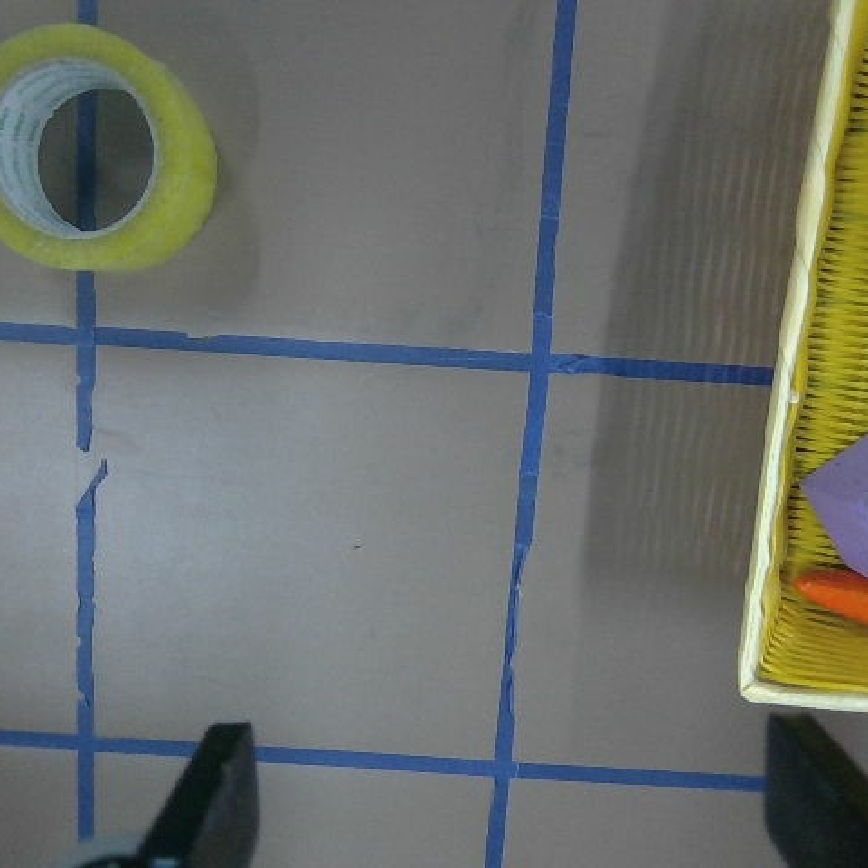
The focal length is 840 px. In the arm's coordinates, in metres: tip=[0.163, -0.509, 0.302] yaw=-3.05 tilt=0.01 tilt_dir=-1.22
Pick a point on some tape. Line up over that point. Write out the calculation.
Tape: at (44, 67)
Where the gripper would land: (468, 484)
Error right in the image ≈ -0.194 m
Error up in the image ≈ 0.210 m
Image right, in the arm's axes = (cos(yaw), sin(yaw)) = (cos(-3.05), sin(-3.05)) = (-0.996, -0.091)
Image up, in the arm's axes = (-sin(yaw), cos(yaw)) = (0.091, -0.996)
Move = error right × image right + error up × image up = -0.194 × (-0.996, -0.091) + 0.210 × (0.091, -0.996) = (0.212, -0.192) m
Goal = tip + move = (0.163, -0.509) + (0.212, -0.192) = (0.375, -0.701) m
Distance to move = √(0.212² + (-0.192)²) = 0.286 m
Already lined up (within 0.02 m)? 0.286 ≥ 0.02, so no
